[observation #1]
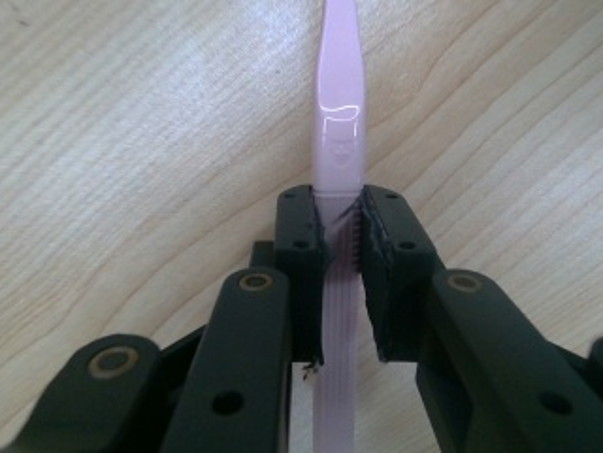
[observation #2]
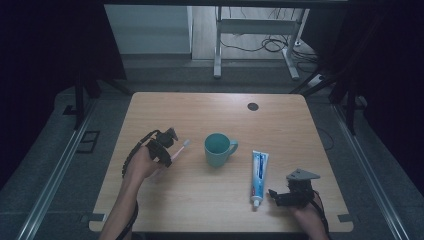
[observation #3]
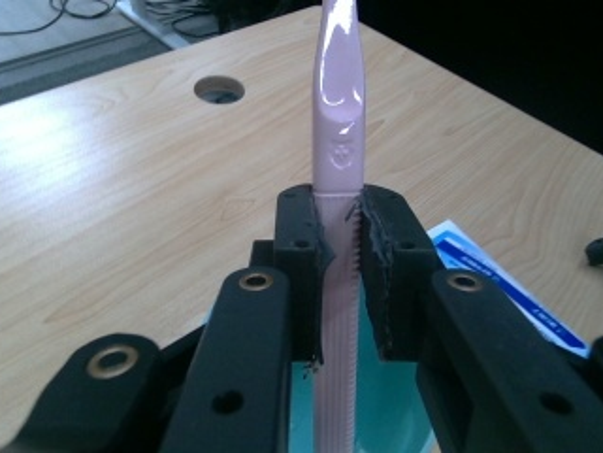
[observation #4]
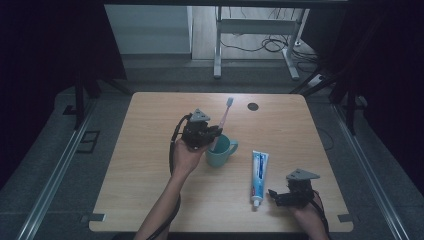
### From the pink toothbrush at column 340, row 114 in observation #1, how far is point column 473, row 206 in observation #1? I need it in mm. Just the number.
63

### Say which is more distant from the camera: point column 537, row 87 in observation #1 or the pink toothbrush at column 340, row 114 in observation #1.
point column 537, row 87 in observation #1

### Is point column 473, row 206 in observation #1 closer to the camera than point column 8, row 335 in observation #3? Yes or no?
Yes

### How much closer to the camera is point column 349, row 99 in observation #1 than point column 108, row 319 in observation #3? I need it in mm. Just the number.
148

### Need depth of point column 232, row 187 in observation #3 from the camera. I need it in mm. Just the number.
324

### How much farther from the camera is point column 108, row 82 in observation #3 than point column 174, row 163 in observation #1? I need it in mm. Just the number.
264

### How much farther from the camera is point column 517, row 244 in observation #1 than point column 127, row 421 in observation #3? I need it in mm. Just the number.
84

